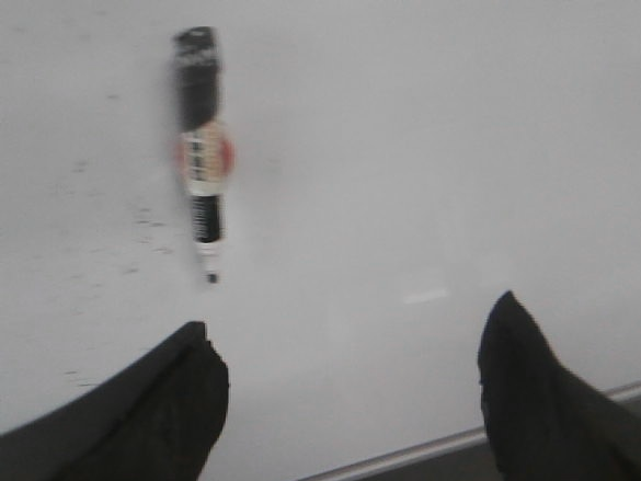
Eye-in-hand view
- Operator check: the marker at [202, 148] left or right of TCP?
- The answer is left.
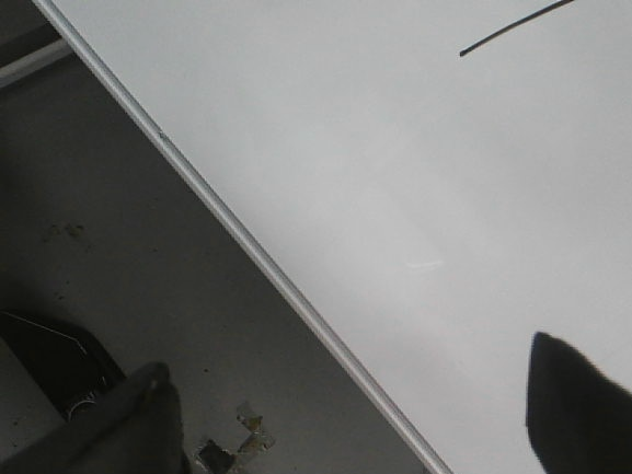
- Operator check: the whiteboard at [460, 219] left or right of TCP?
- The answer is right.
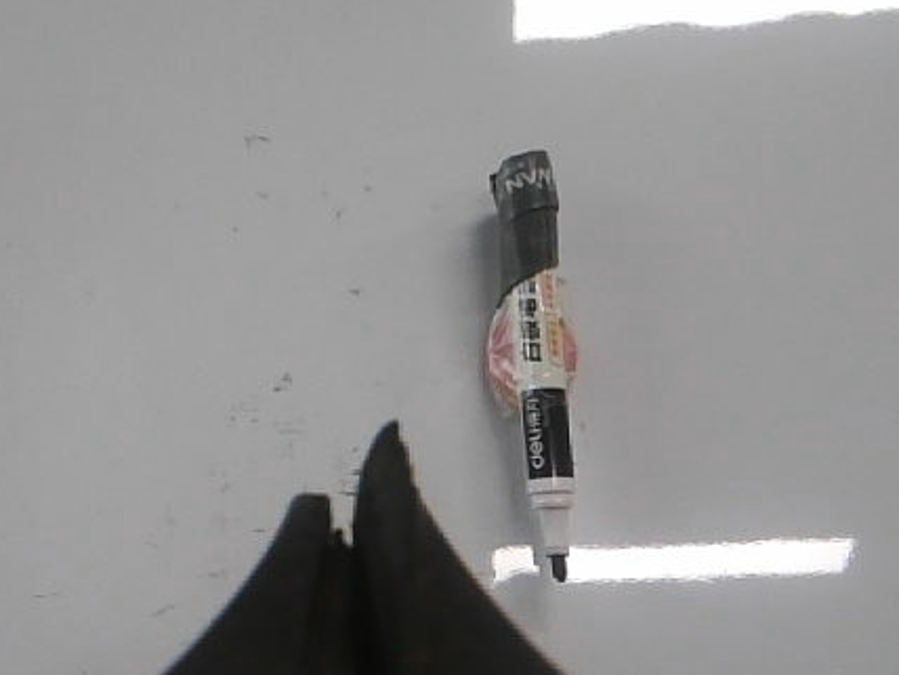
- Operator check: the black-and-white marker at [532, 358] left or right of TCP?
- The answer is right.
